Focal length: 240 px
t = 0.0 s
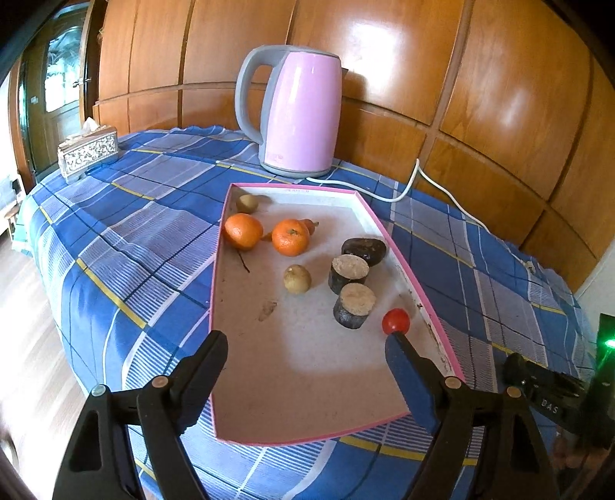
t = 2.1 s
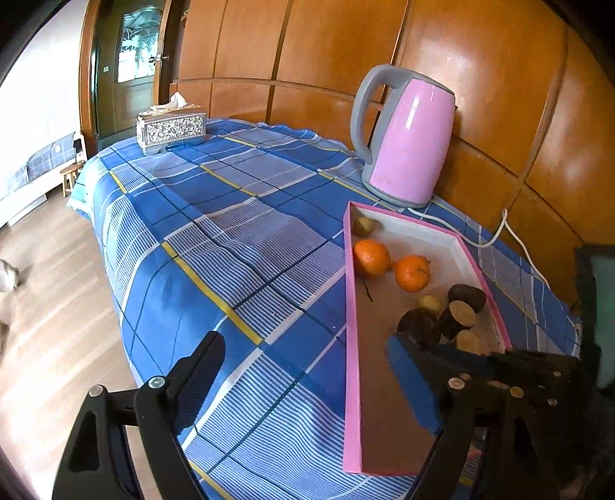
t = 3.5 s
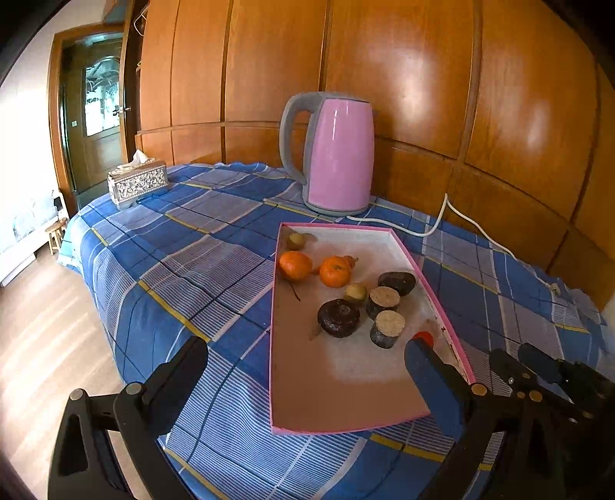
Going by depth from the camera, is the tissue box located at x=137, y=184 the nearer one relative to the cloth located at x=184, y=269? no
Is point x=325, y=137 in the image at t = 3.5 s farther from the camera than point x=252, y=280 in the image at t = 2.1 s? yes
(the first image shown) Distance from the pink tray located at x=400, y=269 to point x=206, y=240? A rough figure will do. 22 cm
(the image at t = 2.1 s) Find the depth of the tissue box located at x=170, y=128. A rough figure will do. 40 cm
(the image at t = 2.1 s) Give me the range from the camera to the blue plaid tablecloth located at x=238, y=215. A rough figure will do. 29 cm
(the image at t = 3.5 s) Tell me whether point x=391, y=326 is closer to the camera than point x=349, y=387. no
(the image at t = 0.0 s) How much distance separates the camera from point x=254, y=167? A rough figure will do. 41 cm
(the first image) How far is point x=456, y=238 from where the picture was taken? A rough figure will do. 38 cm
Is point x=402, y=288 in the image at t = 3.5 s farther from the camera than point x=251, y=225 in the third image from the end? yes
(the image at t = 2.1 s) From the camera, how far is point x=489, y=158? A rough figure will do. 37 cm
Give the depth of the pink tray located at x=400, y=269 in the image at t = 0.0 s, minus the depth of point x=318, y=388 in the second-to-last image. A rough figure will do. 8 cm
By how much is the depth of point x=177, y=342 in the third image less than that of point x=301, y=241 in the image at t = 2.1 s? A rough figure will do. 5 cm
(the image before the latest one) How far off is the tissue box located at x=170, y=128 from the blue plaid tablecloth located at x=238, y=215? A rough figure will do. 35 cm
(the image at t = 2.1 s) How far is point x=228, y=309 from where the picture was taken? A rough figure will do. 19 cm
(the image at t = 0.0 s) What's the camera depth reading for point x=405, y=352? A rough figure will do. 9 cm
